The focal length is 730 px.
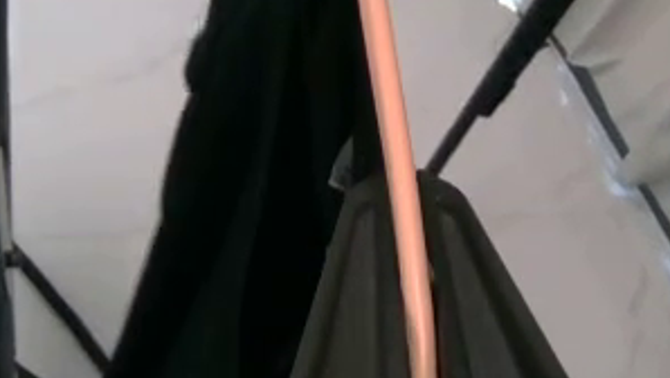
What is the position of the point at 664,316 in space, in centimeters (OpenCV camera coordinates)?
(69.8, 26.9, 152.6)

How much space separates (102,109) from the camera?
137.6 centimetres

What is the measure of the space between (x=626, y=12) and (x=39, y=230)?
1281 millimetres

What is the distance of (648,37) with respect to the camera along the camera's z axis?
5.062 feet

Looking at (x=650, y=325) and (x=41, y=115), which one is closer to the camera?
(x=41, y=115)

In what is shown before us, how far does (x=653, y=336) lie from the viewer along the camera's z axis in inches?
58.58

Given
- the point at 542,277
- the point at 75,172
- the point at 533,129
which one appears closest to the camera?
the point at 75,172

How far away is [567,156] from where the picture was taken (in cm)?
173.5

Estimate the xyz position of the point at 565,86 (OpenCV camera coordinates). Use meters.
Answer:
(0.580, -0.257, 1.834)

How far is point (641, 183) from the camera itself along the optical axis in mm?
1643

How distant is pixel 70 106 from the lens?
1.35m

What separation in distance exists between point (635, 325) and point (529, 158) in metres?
0.44

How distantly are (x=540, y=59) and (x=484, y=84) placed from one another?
0.96m

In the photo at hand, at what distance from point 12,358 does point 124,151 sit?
1.00 metres

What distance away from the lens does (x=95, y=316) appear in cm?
113.6

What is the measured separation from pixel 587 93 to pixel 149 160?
42.41 inches

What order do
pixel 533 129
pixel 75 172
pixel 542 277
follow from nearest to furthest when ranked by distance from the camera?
pixel 75 172
pixel 542 277
pixel 533 129

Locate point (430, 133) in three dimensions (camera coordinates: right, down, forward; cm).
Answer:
(21.6, -12.3, 164.1)

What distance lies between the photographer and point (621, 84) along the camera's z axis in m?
1.66

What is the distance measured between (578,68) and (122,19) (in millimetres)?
1080

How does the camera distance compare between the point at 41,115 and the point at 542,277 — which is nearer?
the point at 41,115

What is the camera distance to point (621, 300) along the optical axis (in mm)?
1524
